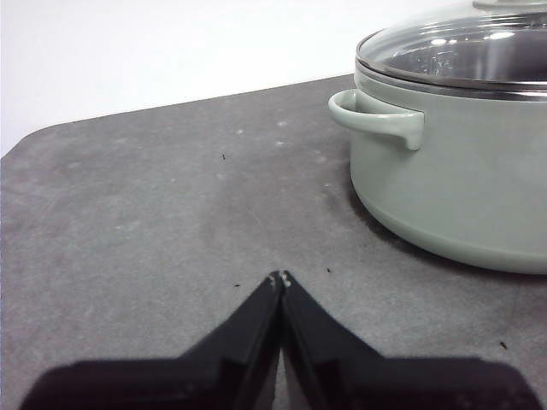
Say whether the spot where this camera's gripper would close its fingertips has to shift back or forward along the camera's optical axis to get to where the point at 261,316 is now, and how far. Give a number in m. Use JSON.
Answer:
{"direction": "back", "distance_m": 0.035}

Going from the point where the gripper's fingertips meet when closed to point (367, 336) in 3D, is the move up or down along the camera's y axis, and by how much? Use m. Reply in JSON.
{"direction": "down", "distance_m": 0.059}

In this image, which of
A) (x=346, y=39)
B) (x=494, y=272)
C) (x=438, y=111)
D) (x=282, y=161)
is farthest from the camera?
(x=346, y=39)

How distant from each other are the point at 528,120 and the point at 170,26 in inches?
24.66

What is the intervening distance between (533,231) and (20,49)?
29.78 inches

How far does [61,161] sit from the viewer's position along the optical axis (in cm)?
57.2

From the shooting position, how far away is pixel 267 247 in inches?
13.52

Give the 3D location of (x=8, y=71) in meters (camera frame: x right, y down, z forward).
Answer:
(-0.454, -0.225, 0.648)

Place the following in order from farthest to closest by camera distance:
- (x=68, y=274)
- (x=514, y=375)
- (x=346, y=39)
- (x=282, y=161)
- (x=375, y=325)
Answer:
(x=346, y=39) → (x=282, y=161) → (x=68, y=274) → (x=375, y=325) → (x=514, y=375)

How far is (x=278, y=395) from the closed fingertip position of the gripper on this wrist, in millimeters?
129

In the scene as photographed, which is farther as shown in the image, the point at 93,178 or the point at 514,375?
the point at 93,178

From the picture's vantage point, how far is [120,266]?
34.6 cm

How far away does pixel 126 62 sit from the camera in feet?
2.253

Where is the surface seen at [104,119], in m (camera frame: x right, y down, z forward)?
(-0.322, -0.159, 0.717)

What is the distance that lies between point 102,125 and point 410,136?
601mm

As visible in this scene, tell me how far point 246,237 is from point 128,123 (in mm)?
432

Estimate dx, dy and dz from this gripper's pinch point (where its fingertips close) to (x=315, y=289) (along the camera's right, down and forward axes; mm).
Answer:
(28, 37, 162)

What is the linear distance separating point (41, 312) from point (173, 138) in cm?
34.0

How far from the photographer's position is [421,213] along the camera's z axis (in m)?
0.272

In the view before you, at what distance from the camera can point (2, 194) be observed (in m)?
0.501

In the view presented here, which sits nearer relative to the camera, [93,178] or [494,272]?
[494,272]

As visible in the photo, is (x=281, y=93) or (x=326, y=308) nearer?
(x=326, y=308)

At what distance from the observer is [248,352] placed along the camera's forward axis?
0.081m

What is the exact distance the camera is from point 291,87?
72.4cm

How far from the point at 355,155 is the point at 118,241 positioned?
0.239m

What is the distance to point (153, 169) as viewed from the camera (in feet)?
1.660

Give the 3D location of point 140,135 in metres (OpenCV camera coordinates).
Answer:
(-0.222, -0.112, 0.622)
